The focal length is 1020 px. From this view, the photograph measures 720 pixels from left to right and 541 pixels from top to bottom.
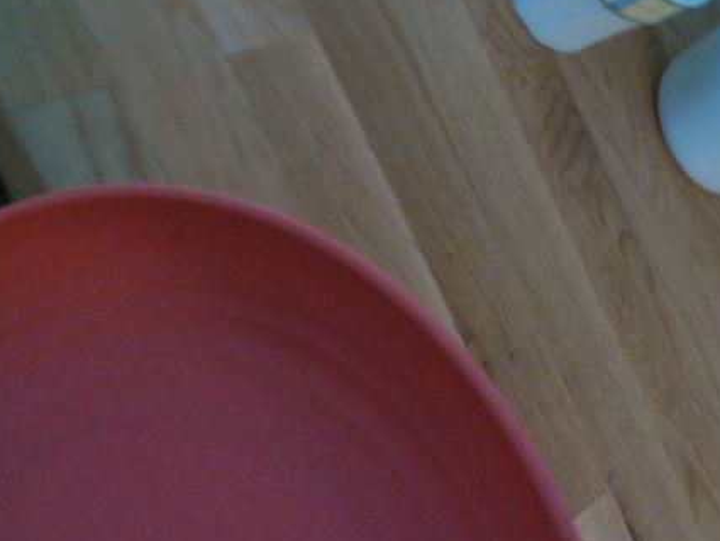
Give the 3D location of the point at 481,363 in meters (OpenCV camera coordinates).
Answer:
(0.055, 0.042, 0.460)

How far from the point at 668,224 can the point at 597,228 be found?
0.058m

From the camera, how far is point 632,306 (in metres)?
0.530

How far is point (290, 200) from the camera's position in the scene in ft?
1.390

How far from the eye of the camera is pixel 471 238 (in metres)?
0.477

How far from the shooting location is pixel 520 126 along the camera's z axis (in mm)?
516

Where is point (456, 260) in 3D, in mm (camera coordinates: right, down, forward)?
(44, -5, 468)

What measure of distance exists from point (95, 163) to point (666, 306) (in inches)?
12.38

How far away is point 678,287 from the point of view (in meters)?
0.555

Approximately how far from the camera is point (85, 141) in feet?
1.238

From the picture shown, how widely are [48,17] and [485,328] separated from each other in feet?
0.742

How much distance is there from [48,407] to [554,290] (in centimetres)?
34.3

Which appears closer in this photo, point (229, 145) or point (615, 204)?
point (229, 145)

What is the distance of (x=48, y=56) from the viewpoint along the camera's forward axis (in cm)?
37.8

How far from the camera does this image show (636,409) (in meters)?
0.510

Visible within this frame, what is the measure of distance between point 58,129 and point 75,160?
0.040 ft

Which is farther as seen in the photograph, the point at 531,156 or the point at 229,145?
the point at 531,156

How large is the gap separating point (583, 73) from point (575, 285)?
0.406 ft

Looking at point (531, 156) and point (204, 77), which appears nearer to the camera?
point (204, 77)

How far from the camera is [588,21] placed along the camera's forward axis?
0.503 metres

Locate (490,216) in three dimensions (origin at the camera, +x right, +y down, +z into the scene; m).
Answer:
(0.062, -0.026, 0.488)
